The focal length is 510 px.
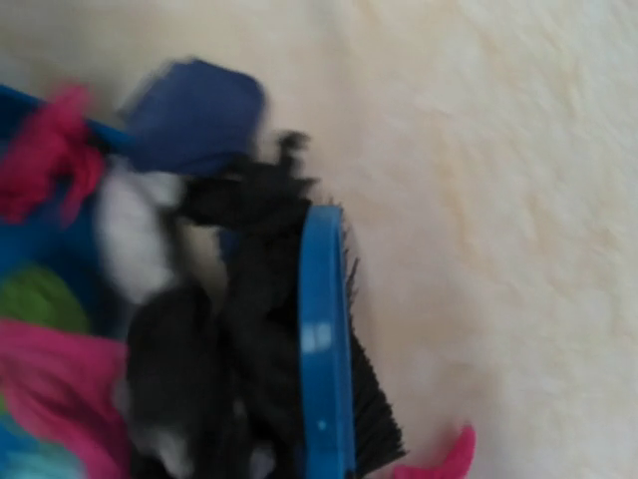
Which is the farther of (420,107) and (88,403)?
(420,107)

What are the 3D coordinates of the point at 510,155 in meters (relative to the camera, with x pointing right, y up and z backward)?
(0.096, 0.041, -0.237)

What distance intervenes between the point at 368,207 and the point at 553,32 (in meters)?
0.178

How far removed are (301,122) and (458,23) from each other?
10.8 centimetres

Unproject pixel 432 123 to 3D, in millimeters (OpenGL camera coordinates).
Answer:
(52, 51, -218)

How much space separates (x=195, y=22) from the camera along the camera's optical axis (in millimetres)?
177

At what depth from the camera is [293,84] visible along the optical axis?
0.190 m

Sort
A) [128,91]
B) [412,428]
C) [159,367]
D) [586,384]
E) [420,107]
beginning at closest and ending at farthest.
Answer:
1. [159,367]
2. [128,91]
3. [412,428]
4. [420,107]
5. [586,384]

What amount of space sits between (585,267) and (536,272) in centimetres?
4.1

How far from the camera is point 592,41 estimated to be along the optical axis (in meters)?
0.289

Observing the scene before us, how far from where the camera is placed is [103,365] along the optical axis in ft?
0.454

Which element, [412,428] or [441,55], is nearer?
[412,428]

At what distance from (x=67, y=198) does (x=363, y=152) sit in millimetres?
111

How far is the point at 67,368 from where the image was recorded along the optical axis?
0.441ft

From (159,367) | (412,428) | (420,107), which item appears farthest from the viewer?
(420,107)

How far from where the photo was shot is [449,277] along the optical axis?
0.210m

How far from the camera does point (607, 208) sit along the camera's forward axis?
267 millimetres

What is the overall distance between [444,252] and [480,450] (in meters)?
0.088

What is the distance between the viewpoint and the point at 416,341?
198 mm

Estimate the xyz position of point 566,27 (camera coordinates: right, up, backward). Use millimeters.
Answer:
(154, 129, -278)

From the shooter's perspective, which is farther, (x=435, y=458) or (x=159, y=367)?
(x=435, y=458)

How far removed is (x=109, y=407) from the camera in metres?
0.136

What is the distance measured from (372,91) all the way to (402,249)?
0.067m
